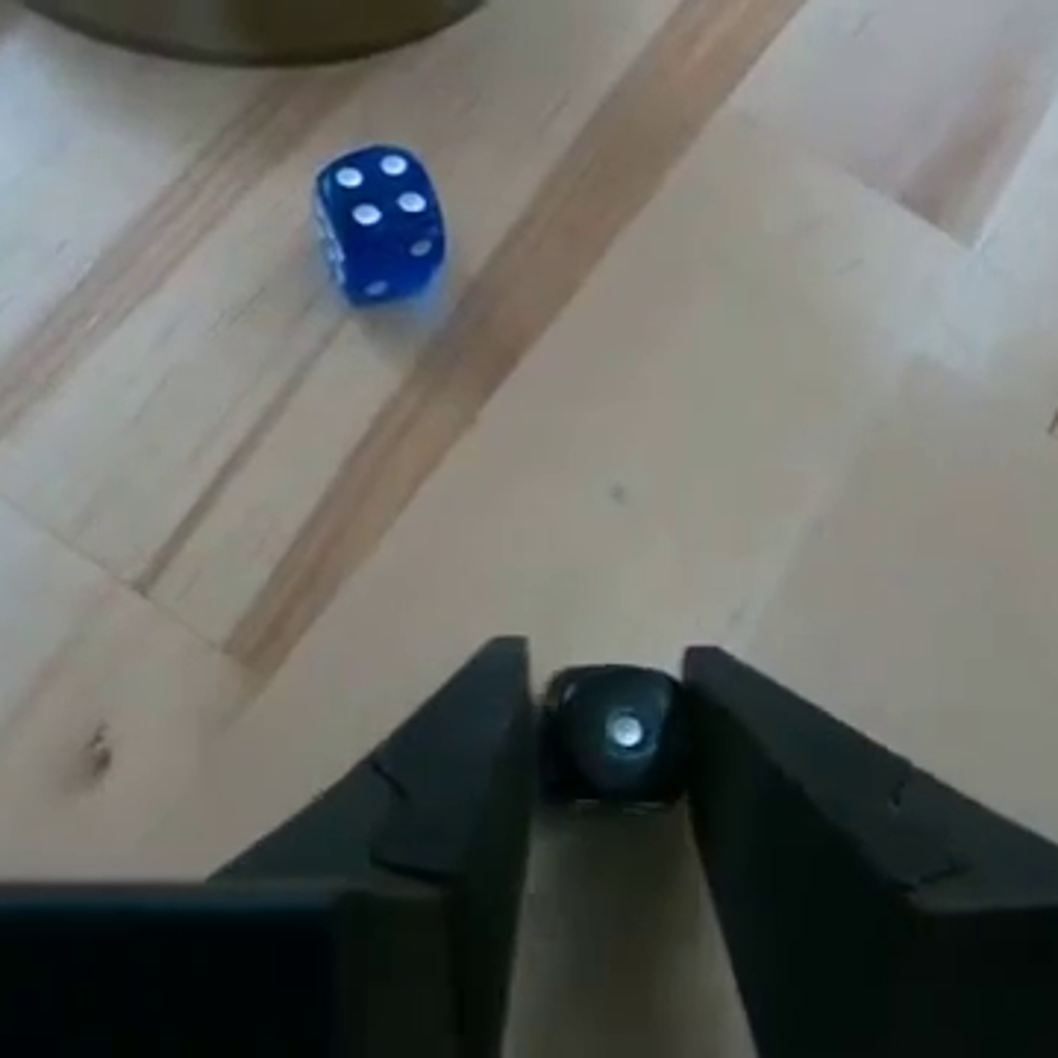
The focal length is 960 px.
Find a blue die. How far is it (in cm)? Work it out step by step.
Position in the image: (377, 204)
Edge pixels: (364, 147), (394, 297)
Size in the image = √((394 − 364)² + (297 − 147)²) = 153 px
True size ≈ 1.8 cm
Depth = focal length × true size ÷ size in the image = 960 × 1.8 ÷ 153 = 11.3 cm
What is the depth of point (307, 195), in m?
0.117
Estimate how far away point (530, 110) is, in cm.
12.6
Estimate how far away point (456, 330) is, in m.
0.113
